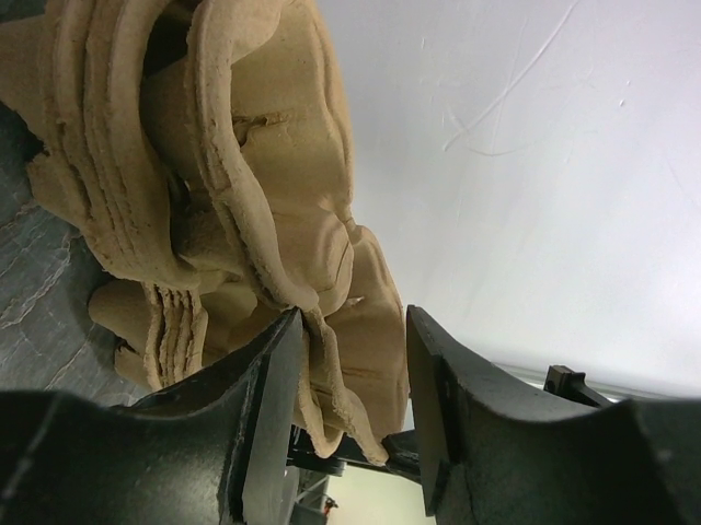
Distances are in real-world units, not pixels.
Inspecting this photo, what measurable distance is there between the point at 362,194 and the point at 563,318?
0.39 metres

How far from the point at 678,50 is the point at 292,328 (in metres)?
0.53

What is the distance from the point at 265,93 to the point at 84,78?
0.07 meters

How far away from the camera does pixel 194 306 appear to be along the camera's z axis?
0.553ft

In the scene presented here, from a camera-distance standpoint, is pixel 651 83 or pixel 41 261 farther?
pixel 651 83

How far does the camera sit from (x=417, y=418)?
11.9 cm

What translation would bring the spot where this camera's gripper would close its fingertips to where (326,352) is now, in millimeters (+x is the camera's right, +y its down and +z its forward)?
(-10, 16, 16)

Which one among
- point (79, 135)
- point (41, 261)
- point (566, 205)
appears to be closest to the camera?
point (79, 135)

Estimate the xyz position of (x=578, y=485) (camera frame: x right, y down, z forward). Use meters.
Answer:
(0.021, 0.021, 0.040)

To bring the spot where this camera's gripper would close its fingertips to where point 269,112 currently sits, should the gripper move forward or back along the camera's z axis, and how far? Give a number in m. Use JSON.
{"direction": "forward", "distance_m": 0.024}

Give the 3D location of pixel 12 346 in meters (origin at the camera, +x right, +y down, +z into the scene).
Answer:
(-0.126, 0.030, 0.155)

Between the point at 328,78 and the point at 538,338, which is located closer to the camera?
the point at 328,78

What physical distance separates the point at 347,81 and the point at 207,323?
0.42 meters

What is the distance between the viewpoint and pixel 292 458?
0.37 m

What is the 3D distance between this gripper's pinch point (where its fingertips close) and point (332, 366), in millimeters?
29

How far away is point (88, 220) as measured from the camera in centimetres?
12.2

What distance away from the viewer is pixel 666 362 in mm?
721

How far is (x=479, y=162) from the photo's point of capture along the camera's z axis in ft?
1.81

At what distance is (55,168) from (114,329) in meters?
0.10

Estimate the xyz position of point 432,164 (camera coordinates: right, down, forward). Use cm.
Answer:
(9.9, -13.1, 56.4)

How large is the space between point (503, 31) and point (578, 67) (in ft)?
0.31

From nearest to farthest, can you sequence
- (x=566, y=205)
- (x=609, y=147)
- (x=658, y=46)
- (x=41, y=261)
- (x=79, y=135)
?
(x=79, y=135) → (x=41, y=261) → (x=658, y=46) → (x=609, y=147) → (x=566, y=205)

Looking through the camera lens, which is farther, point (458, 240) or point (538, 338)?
point (538, 338)

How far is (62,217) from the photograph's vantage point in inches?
6.04

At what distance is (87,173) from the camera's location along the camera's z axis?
0.367ft

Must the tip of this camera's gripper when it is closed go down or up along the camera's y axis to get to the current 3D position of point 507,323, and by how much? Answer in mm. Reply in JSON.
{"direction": "down", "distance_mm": 81}

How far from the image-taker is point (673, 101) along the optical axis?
472 millimetres
